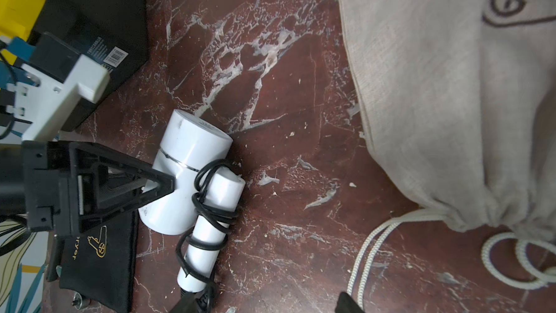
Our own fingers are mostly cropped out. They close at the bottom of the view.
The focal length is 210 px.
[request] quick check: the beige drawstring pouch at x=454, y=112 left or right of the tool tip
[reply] right
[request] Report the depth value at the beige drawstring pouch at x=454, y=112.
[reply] 0.090 metres
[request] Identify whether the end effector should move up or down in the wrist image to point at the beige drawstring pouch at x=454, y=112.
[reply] up
